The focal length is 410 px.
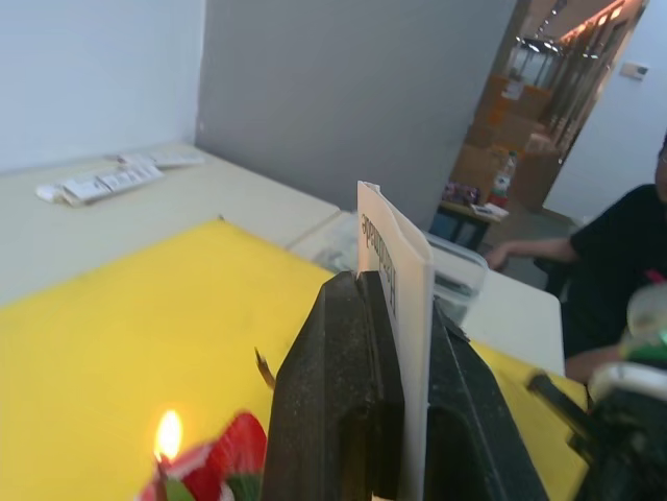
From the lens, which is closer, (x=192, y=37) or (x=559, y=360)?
(x=559, y=360)

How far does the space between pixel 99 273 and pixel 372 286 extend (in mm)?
420

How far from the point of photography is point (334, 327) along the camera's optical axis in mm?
68

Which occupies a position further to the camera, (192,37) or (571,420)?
(192,37)

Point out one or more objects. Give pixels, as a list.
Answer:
- seated person (616, 276)

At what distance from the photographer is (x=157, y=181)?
66.1cm

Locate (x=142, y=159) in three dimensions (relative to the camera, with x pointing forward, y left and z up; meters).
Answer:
(0.689, 0.322, 0.152)

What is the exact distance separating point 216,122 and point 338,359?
893 mm

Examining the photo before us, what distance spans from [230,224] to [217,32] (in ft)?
1.494

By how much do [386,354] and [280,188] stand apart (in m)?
0.715

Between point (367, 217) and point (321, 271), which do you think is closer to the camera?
point (367, 217)

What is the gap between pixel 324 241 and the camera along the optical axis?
588mm

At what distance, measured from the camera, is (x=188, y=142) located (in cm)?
88.5

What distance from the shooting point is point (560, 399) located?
0.238 metres

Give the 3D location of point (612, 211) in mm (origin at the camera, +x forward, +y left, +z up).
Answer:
(985, -674, 93)

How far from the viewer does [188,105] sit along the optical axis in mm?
845

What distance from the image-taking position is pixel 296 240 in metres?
0.603

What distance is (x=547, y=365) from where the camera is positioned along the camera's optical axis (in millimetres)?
475
